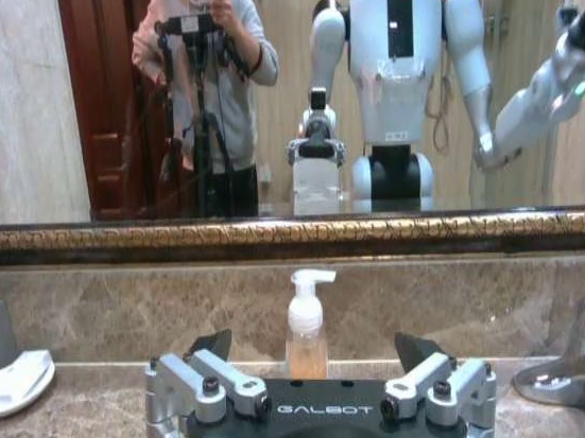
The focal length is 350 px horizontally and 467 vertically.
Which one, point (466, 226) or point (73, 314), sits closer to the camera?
point (466, 226)

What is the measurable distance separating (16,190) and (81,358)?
0.52 m

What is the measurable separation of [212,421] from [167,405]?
0.142ft

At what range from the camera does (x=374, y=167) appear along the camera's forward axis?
3.377 feet

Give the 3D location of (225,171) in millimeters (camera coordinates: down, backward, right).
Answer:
(-154, -1467, -285)

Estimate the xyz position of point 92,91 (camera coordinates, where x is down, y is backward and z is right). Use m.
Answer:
(-0.466, -1.678, -0.973)

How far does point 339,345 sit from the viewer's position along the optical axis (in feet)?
1.66

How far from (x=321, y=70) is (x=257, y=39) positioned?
0.38 m

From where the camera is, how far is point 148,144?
1710mm

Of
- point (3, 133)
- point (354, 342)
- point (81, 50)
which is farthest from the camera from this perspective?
point (81, 50)

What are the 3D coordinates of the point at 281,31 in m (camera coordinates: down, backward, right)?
(-1.078, -2.622, -0.079)

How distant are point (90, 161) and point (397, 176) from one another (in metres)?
1.44

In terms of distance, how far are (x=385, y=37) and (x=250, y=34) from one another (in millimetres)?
536

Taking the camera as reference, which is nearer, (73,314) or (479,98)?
(73,314)

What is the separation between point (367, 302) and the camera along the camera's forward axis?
0.49 metres

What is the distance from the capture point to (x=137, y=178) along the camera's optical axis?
173.6 centimetres

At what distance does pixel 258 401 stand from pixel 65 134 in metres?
1.14

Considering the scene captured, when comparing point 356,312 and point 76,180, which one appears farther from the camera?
point 76,180

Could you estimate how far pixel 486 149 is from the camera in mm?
999

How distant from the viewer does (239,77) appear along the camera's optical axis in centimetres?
141.1

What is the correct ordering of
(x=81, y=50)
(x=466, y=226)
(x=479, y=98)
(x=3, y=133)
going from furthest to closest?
(x=81, y=50), (x=479, y=98), (x=3, y=133), (x=466, y=226)

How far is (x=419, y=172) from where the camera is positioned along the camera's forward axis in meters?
1.03

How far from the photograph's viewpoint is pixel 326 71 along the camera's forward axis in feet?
3.45
